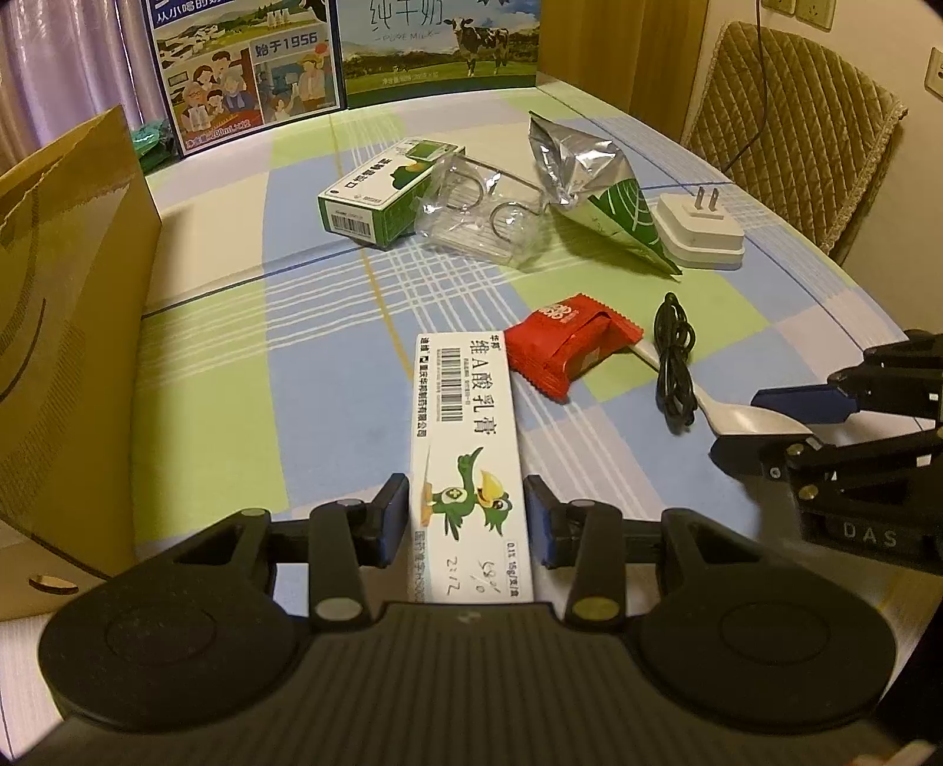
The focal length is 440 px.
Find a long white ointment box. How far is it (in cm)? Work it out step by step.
Location: (465, 425)
Edge pixels: (410, 469), (521, 466)
Apparent span = sqrt((521 - 410)**2 + (469 - 466)**2) = 111 px
Real span ~ 3.8 cm
Depth = focal length * real span / apparent span = 440 * 3.8 / 111 = 15.1 cm
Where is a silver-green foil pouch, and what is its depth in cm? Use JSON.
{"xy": [596, 188], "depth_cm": 25.3}
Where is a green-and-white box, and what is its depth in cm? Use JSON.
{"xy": [377, 195], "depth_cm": 26.8}
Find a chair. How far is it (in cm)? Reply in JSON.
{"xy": [795, 118], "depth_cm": 53.2}
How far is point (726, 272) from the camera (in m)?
0.271
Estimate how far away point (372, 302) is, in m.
0.249
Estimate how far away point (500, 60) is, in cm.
48.6
